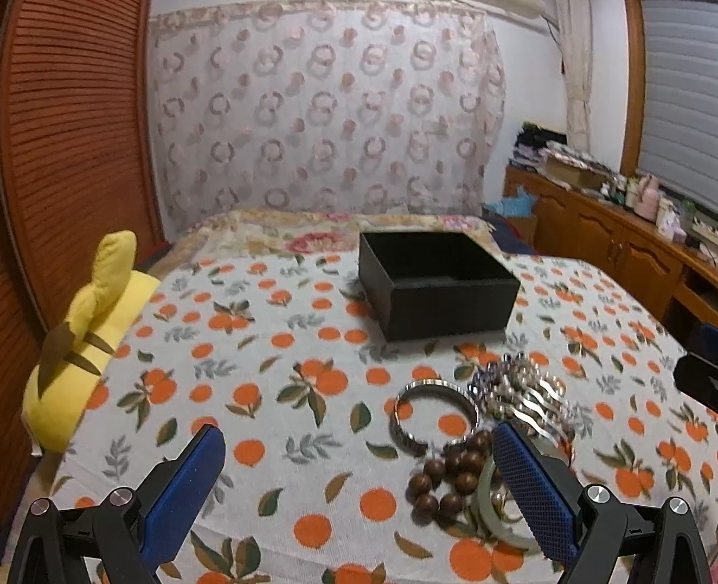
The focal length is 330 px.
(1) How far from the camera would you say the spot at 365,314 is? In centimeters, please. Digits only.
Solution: 32.7
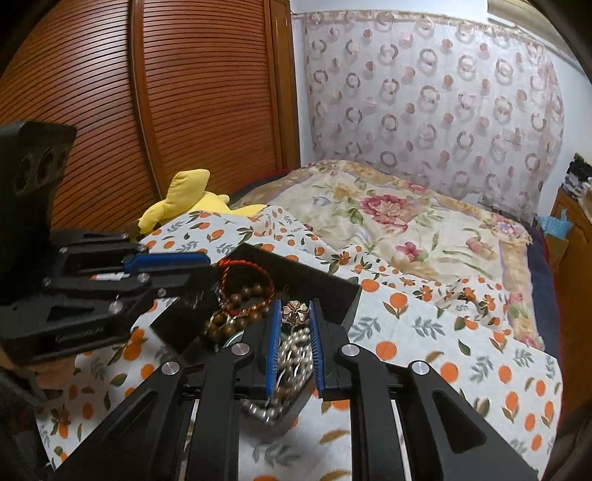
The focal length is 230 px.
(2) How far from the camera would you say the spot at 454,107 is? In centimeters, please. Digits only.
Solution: 114.0
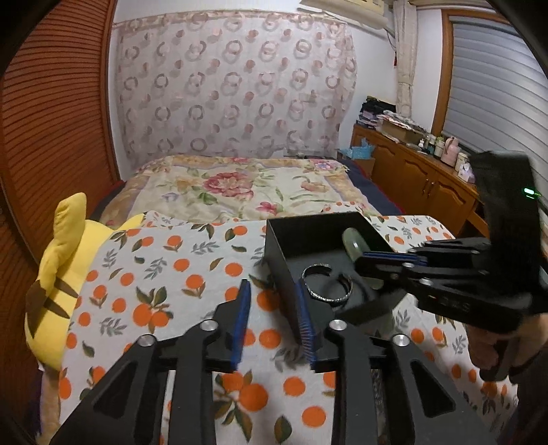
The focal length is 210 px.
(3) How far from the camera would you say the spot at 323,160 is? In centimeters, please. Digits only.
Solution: 140.8
